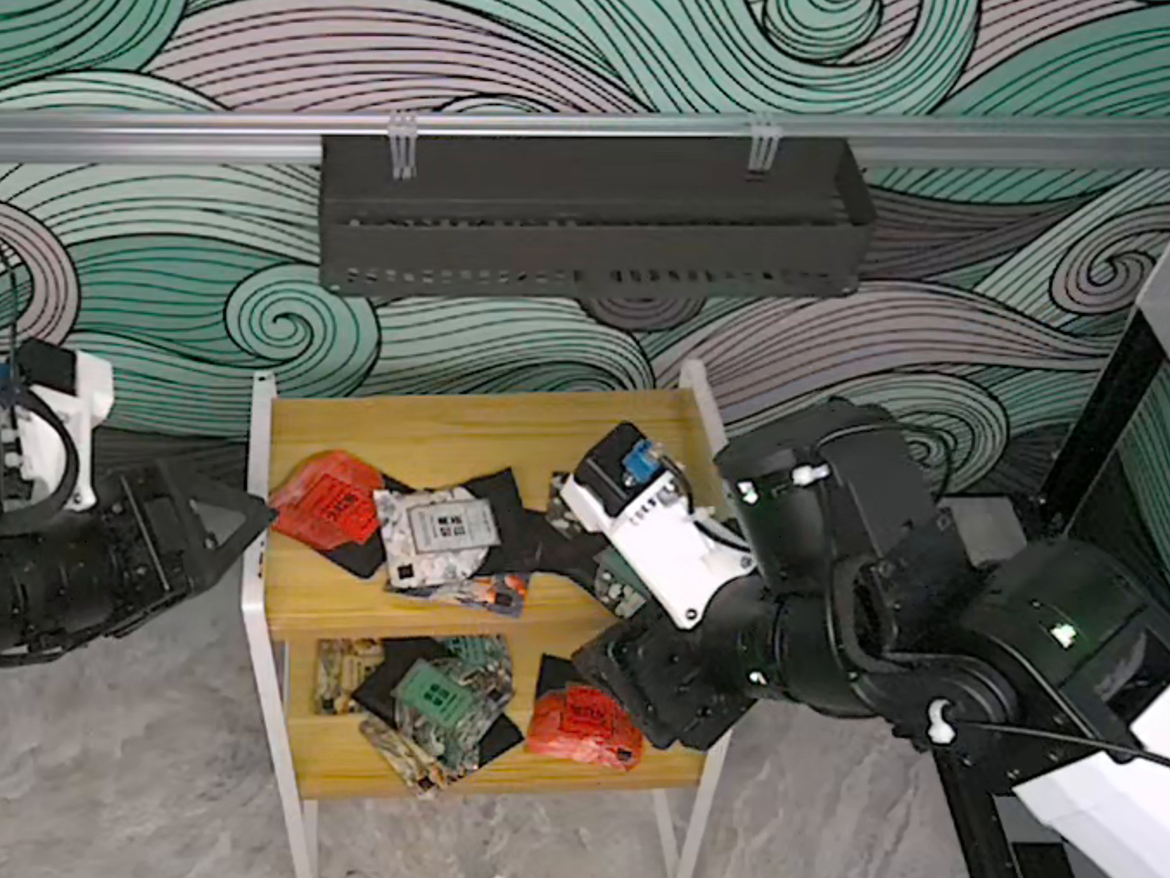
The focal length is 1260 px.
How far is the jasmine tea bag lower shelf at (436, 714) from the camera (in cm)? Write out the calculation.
True span ≈ 10.6 cm
Edge pixels: (360, 714), (512, 714)
Span in pixels = 512 − 360 = 152 px
Depth = focal length × true span / span in pixels = 1260 × 10.6 / 152 = 87.9 cm
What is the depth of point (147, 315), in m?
1.124
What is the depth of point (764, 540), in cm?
49.9
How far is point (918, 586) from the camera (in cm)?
47.8
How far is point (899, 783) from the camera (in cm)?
103.4
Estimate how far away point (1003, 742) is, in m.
0.434
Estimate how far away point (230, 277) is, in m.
1.100
